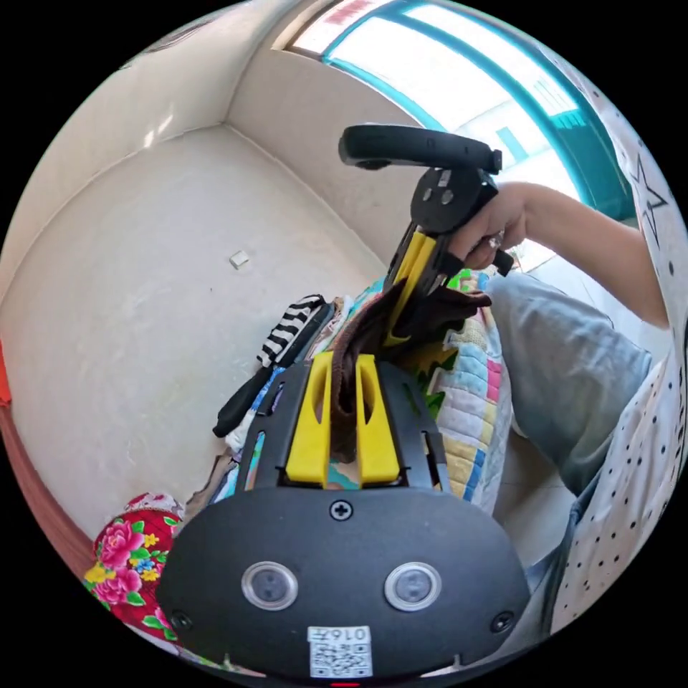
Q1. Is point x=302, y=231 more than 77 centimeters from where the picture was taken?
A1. yes

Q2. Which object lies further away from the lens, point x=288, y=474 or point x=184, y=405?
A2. Farther: point x=184, y=405

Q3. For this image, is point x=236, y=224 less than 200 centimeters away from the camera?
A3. yes

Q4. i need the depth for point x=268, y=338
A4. It's 110.9 centimeters away.

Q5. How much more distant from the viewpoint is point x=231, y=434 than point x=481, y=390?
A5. Roughly 40.5 centimeters.

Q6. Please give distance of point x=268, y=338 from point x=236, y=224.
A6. Somewhere around 89.8 centimeters.

